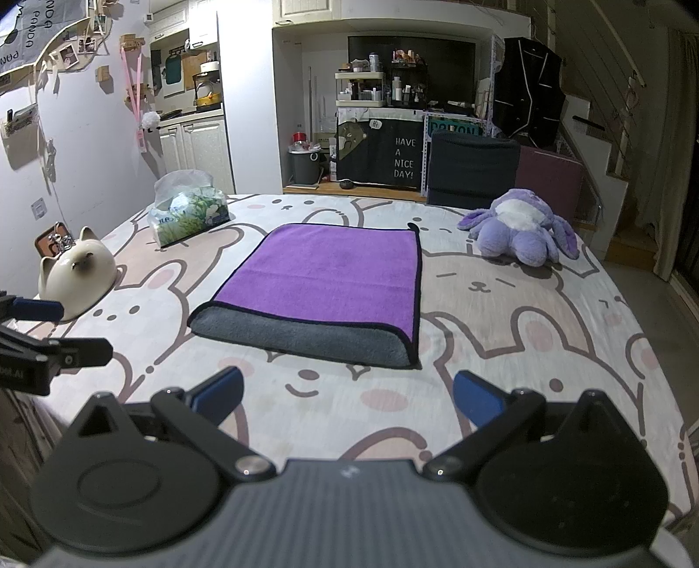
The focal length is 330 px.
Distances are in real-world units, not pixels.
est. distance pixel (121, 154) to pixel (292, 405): 121.5 cm
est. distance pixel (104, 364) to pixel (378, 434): 24.5 cm
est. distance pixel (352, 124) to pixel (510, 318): 204.7 cm
